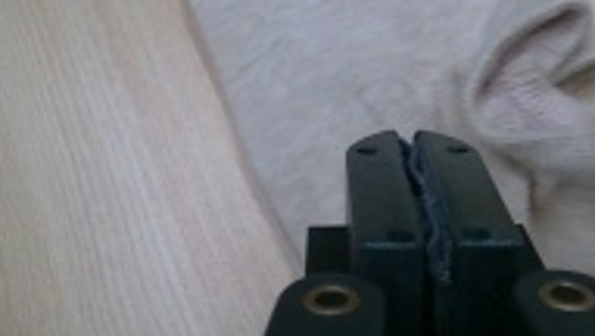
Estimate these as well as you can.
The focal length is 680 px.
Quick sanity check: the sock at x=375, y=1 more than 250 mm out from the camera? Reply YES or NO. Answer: NO
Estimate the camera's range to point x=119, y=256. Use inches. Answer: It's roughly 6.7 in from the lens.
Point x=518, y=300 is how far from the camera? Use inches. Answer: It's roughly 2.6 in from the lens.
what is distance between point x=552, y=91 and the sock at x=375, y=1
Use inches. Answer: About 2.3 in apart.
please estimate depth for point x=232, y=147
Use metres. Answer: Point x=232, y=147 sits about 0.172 m away.
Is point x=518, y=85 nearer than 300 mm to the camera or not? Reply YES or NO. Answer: YES
